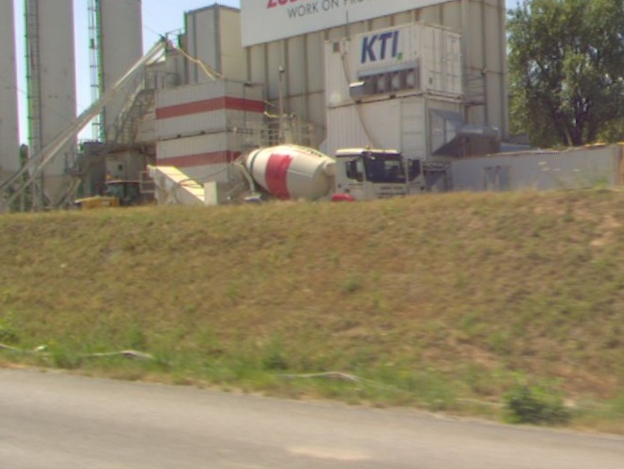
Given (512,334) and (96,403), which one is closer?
(96,403)

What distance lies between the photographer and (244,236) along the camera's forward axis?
19741 millimetres

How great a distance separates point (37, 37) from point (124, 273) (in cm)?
5011

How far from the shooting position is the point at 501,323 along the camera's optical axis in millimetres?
13340

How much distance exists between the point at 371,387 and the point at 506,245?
15.4 ft

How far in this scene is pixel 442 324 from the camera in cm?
1389

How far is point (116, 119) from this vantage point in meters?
70.5

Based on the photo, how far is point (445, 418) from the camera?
907 cm

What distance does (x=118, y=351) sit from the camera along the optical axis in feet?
53.6

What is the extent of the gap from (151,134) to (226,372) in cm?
4823

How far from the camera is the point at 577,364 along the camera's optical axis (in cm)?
1182

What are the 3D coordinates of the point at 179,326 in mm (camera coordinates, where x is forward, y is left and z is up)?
(17217, 2161, -1520)

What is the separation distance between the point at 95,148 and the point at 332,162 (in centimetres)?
2560

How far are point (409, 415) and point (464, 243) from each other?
6.92 m

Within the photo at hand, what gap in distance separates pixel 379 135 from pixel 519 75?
51.5 feet

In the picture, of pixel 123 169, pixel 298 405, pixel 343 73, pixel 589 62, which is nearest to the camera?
pixel 298 405

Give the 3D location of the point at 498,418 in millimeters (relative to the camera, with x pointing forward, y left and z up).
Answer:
(9459, -1871, -1799)

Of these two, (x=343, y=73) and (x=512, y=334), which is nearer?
(x=512, y=334)

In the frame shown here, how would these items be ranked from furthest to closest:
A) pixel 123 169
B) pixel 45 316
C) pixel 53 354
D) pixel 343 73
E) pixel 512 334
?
pixel 123 169, pixel 343 73, pixel 45 316, pixel 53 354, pixel 512 334

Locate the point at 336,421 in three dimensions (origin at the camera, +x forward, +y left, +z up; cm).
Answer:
(885, -25, -164)

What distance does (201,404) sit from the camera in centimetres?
1008

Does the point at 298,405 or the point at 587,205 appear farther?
the point at 587,205

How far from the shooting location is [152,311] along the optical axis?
1869 centimetres
